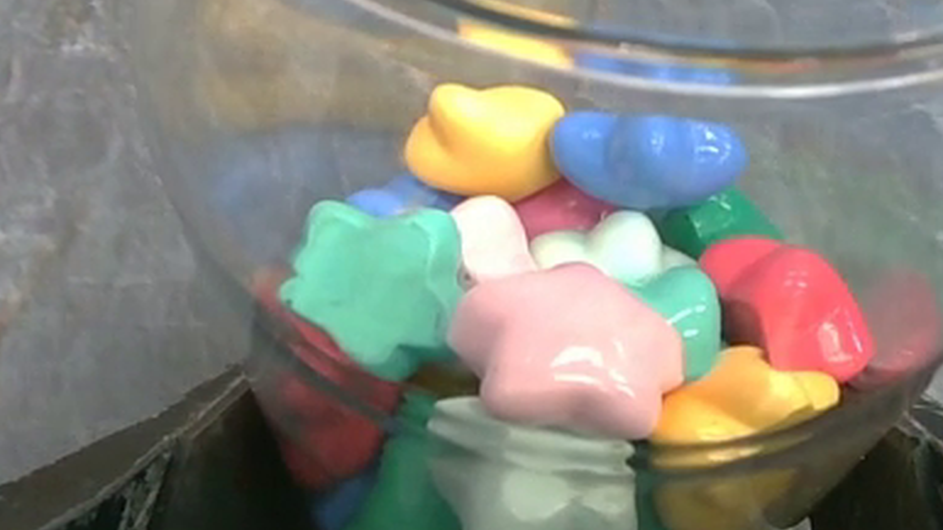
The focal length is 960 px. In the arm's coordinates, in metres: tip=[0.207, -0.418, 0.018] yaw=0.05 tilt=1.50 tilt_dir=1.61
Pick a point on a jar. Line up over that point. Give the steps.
Jar: at (607, 191)
Going straight down, the gripper lands at: (558, 357)
Gap right in the image ≈ 0.003 m
Gap up in the image ≈ -0.005 m, ignoring height (the point only appears above the landing spot because of the viewpoint)
Image right, in the arm's axes = (cos(yaw), sin(yaw)) = (cos(0.05), sin(0.05)) = (0.999, 0.050)
Image up, in the arm's axes = (-sin(yaw), cos(yaw)) = (-0.050, 0.999)
Move = gap right × image right + gap up × image up = 0.003 × (0.999, 0.050) + (-0.005) × (-0.050, 0.999) = (0.003, -0.005) m
New position = tip + move = (0.207, -0.418) + (0.003, -0.005) = (0.210, -0.423) m
Distance to move = √(0.003² + (-0.005)²) = 0.006 m
Lined up before moving (within 0.02 m)? 0.006 < 0.02, so yes
